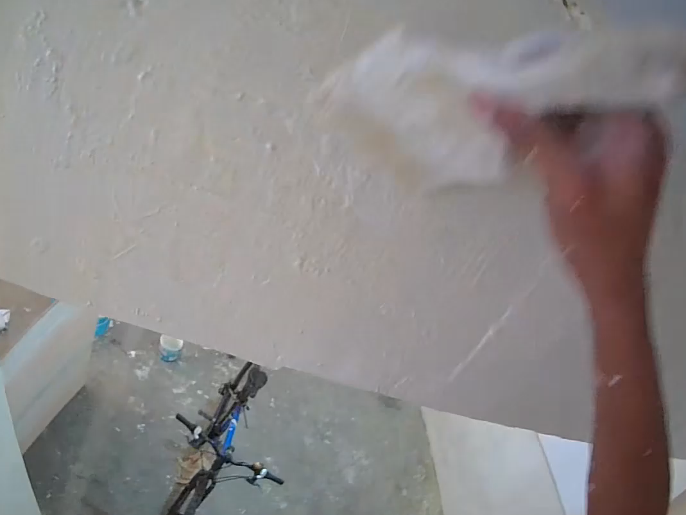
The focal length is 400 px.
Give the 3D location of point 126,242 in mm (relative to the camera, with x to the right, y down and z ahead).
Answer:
(-159, -14, 261)

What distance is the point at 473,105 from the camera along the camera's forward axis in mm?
159

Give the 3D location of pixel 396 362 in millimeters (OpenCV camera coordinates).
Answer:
(53, 98, 367)

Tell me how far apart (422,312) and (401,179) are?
0.127 metres

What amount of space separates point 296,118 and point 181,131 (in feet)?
0.243

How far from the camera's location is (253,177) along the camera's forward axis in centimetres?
25.5

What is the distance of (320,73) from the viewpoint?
0.225 m

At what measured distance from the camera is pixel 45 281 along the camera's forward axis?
0.869 ft

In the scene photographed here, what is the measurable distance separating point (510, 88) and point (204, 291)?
0.840 ft

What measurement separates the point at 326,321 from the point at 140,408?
2.625 metres

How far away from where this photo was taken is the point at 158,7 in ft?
0.607

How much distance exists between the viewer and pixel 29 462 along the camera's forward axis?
1.591 metres

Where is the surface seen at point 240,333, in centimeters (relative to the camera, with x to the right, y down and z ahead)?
(-8.7, 6.4, 32.3)

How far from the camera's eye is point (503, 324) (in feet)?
1.175

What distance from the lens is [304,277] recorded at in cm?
30.2

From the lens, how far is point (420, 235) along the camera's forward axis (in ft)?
0.968

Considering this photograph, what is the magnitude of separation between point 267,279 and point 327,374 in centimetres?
12.0
